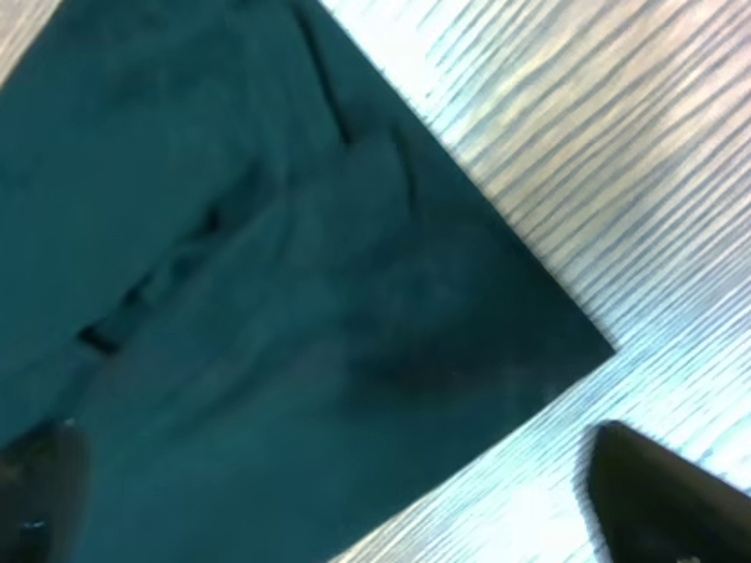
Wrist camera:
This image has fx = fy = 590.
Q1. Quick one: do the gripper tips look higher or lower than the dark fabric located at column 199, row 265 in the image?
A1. The gripper tips are lower in the image.

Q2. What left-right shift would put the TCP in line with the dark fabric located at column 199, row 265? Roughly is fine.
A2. Close to 6 centimeters left.

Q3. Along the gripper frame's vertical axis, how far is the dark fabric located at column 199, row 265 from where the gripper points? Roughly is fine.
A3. It's 5 centimeters down in the gripper's frame.

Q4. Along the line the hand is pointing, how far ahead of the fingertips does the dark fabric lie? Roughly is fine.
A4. The dark fabric is 17 centimeters ahead.

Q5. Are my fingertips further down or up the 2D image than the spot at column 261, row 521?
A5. The fingertips are further up in the 2D image.

